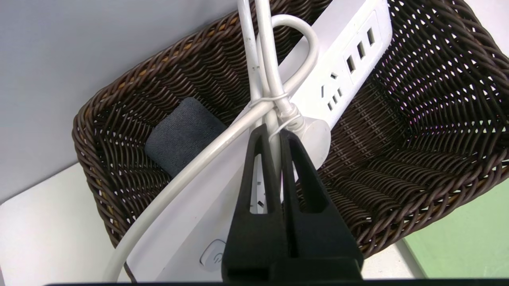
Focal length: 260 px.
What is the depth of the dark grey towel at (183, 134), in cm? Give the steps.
True size: about 6.5 cm
Edges: (155, 161), (208, 111)
Apparent size = sqrt((208 - 155)^2 + (161 - 111)^2) = 73 px
Depth = focal length * true size / apparent size = 260 * 6.5 / 73 = 23.2 cm
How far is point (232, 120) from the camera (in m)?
0.28
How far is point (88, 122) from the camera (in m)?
0.20
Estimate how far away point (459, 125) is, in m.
0.20
